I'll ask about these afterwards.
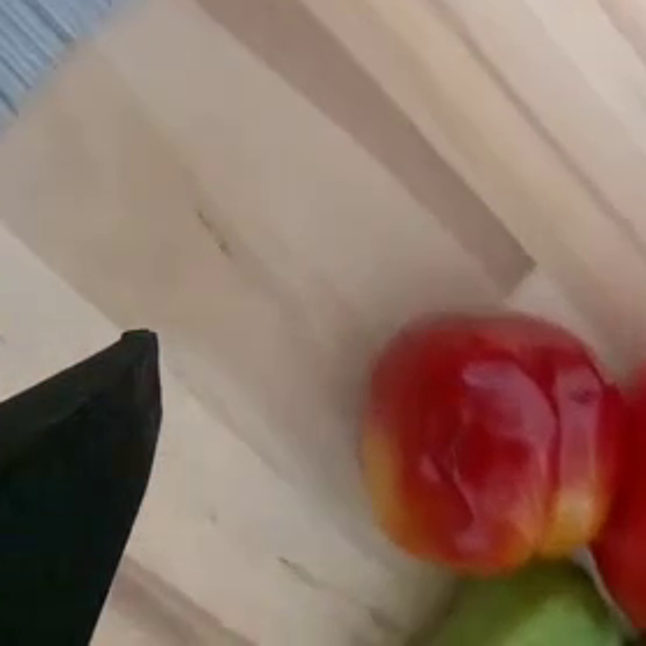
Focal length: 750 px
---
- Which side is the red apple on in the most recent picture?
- right
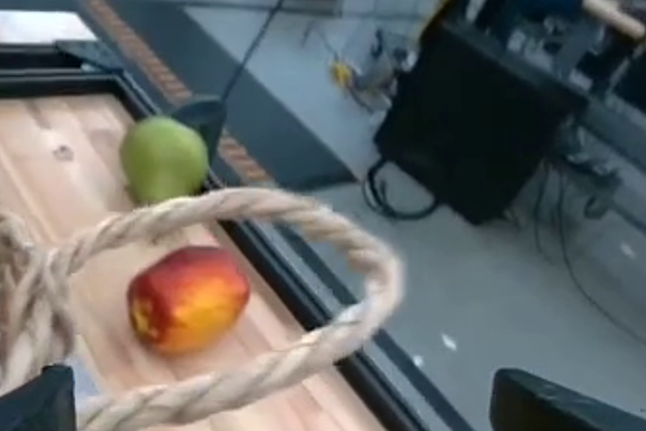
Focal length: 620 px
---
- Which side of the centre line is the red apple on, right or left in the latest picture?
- left
